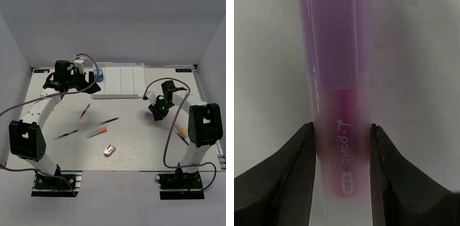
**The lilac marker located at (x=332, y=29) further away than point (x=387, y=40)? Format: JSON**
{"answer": false}

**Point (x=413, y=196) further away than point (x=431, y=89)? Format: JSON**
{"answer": false}

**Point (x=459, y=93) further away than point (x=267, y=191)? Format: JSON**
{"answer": true}

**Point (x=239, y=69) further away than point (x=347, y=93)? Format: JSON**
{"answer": true}

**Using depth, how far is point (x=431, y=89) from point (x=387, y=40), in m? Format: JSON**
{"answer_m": 0.03}

